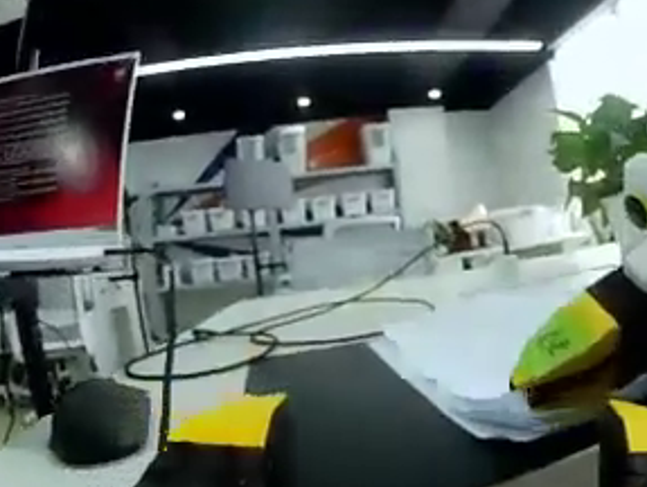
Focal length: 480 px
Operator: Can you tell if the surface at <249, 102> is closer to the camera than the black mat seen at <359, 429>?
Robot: Nope
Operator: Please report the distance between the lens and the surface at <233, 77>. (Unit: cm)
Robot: 494.9 cm
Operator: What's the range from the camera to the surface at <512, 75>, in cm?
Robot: 480.9 cm
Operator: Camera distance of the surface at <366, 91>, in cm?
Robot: 536.6 cm
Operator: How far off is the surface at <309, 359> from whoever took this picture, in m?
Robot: 0.428 m
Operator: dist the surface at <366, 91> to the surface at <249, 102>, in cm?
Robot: 142.4 cm
